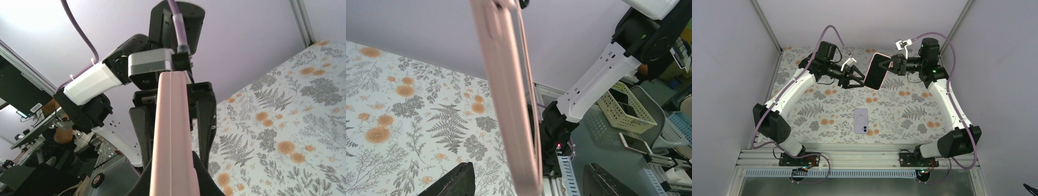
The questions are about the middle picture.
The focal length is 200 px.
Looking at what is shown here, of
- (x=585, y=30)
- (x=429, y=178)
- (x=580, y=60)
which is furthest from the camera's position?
(x=580, y=60)

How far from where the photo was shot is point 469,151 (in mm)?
481

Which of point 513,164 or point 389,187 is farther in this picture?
point 389,187

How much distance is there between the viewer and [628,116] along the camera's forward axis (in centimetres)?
77.3

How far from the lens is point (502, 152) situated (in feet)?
1.69

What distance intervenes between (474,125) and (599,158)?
42.3 cm

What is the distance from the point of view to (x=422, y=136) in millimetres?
460

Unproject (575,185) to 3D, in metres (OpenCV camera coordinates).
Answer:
(0.152, 0.235, 0.531)

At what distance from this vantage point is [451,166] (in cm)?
43.5

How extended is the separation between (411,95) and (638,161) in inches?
31.30

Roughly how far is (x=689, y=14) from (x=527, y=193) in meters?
0.40

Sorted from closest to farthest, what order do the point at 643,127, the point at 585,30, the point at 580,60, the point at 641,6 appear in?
the point at 641,6, the point at 585,30, the point at 580,60, the point at 643,127

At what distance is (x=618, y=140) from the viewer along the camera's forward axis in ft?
2.54

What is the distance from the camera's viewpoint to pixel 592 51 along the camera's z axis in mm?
764

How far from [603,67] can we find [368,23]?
0.68m

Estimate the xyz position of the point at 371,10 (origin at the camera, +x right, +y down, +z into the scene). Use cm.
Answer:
(-42.5, -25.1, 59.0)

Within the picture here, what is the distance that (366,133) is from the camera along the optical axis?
0.41 metres

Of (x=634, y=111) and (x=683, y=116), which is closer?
(x=634, y=111)

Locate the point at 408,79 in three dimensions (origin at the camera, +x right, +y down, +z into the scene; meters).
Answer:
(-0.308, -0.052, 0.566)

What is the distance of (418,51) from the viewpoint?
0.69 m

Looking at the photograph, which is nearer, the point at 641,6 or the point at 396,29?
the point at 641,6

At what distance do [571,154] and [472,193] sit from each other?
554 mm

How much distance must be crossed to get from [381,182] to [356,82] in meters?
0.27
